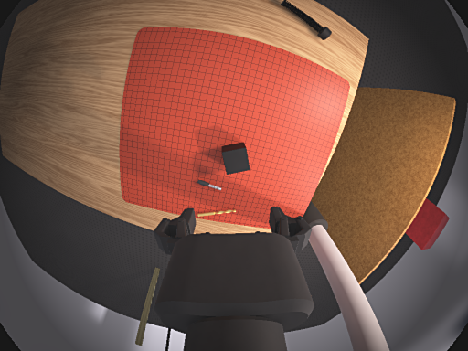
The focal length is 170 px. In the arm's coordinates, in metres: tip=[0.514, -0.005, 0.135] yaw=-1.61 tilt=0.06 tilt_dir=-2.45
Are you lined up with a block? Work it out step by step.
Block: pixel (235, 158)
Spot straight below the gripper: (228, 161)
Gap right in the picture ≈ 0.013 m
Gap up in the picture ≈ 0.005 m
Picture right, in the arm's axes = (cos(yaw), sin(yaw)) = (cos(-1.61), sin(-1.61)) = (-0.039, -0.999)
Picture up, in the arm's axes = (-sin(yaw), cos(yaw)) = (0.999, -0.039)
Move = gap right × picture right + gap up × picture up = 0.013 × (-0.039, -0.999) + 0.005 × (0.999, -0.039) = (0.004, -0.013) m
Goal = tip + move = (0.514, -0.005) + (0.004, -0.013) = (0.518, -0.018) m
Distance to move = √(0.004² + (-0.013)²) = 0.014 m
Lined up (within 0.02 m)? 0.014 < 0.02, so yes
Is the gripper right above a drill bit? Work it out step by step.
Drill bit: pixel (214, 213)
Spot straight below the gripper: (228, 161)
Gap right in the picture ≈ -0.035 m
Gap up in the picture ≈ -0.143 m
Picture right, in the arm's axes = (cos(yaw), sin(yaw)) = (cos(-1.61), sin(-1.61)) = (-0.039, -0.999)
Picture up, in the arm's axes = (-sin(yaw), cos(yaw)) = (0.999, -0.039)
Move = gap right × picture right + gap up × picture up = -0.035 × (-0.039, -0.999) + (-0.143) × (0.999, -0.039) = (-0.141, 0.041) m
Goal = tip + move = (0.514, -0.005) + (-0.141, 0.041) = (0.373, 0.036) m
Distance to move = √((-0.141)² + 0.041²) = 0.147 m
Lined up (within 0.02 m)? 0.147 ≥ 0.02, so no
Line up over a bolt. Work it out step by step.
Bolt: pixel (308, 20)
Spot straight below the gripper: (228, 161)
Gap right in the picture ≈ 0.164 m
Gap up in the picture ≈ 0.296 m
Picture right, in the arm's axes = (cos(yaw), sin(yaw)) = (cos(-1.61), sin(-1.61)) = (-0.039, -0.999)
Picture up, in the arm's axes = (-sin(yaw), cos(yaw)) = (0.999, -0.039)
Move = gap right × picture right + gap up × picture up = 0.164 × (-0.039, -0.999) + 0.296 × (0.999, -0.039) = (0.289, -0.175) m
Goal = tip + move = (0.514, -0.005) + (0.289, -0.175) = (0.803, -0.180) m
Distance to move = √(0.289² + (-0.175)²) = 0.338 m
Lined up before the move (within 0.02 m)? 0.338 ≥ 0.02, so no
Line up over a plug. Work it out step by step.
Plug: pixel (207, 185)
Spot straight below the gripper: (228, 161)
Gap right in the picture ≈ -0.044 m
Gap up in the picture ≈ -0.065 m
Picture right, in the arm's axes = (cos(yaw), sin(yaw)) = (cos(-1.61), sin(-1.61)) = (-0.039, -0.999)
Picture up, in the arm's axes = (-sin(yaw), cos(yaw)) = (0.999, -0.039)
Move = gap right × picture right + gap up × picture up = -0.044 × (-0.039, -0.999) + (-0.065) × (0.999, -0.039) = (-0.063, 0.046) m
Goal = tip + move = (0.514, -0.005) + (-0.063, 0.046) = (0.451, 0.041) m
Distance to move = √((-0.063)² + 0.046²) = 0.078 m
Lined up before the move (within 0.02 m)? 0.078 ≥ 0.02, so no
